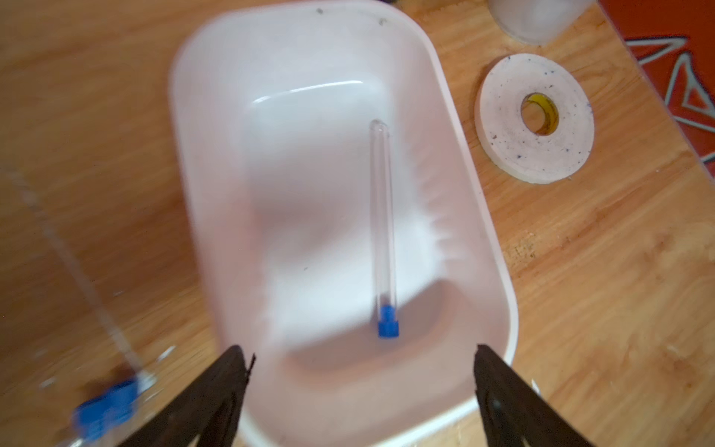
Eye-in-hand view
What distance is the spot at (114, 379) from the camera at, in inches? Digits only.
6.7
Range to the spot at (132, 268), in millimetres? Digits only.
181
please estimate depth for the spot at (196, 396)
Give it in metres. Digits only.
0.071
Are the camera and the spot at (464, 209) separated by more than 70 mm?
yes
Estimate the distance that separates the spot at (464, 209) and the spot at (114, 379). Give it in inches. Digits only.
10.2
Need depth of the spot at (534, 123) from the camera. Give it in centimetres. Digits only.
24.2
